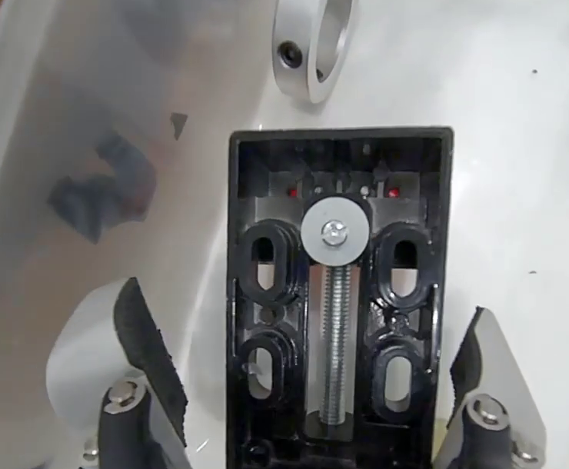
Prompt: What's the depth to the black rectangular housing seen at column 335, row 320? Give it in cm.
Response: 9.8 centimeters

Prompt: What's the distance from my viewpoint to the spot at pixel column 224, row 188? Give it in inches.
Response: 6.5 inches

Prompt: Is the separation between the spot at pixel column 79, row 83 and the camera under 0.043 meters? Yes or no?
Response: no

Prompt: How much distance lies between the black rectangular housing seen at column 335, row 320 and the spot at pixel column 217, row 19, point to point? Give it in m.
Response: 0.103 meters

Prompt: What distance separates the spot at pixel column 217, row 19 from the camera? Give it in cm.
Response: 13.1 centimeters

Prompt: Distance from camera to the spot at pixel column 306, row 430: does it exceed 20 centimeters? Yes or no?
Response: no

